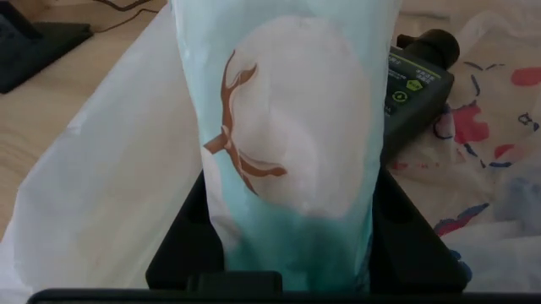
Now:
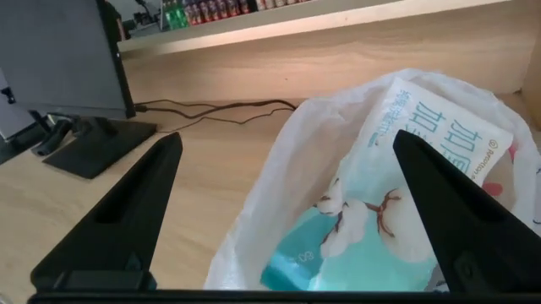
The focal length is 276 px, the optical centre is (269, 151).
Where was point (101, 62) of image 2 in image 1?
out of view
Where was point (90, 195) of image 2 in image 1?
[0, 114]
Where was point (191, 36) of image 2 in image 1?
out of view
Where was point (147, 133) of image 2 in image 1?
[77, 35]
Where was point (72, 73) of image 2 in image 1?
out of view
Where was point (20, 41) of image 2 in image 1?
out of view
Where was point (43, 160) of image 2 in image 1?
out of view
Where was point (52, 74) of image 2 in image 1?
out of view
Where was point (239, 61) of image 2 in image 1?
out of view
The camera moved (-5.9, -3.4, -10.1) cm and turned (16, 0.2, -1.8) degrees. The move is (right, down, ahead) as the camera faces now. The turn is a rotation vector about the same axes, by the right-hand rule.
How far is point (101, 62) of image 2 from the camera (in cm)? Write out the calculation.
In image 1: out of view, so can't triangulate
Depth by eye ≈ 42.8 cm
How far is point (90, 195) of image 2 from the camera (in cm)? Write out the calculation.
In image 1: (0, 114)
Lens distortion: small
Corrected for the turn = (0, 114) rotated by (-16, -0.2, 1.8) degrees = (-1, 183)
Parallax in x = -1 - 90 = -91 px
Pixels from centre = -1 - 269 = -270 px
Depth = (focal length * move right - pixels from centre * move ahead) / parallax = (276 * (-5.9) - (-270) * (-10.1)) / (-91) = (-1628.4 - 2727) / (-91) = -4355.4 / (-91) = 47.9 cm
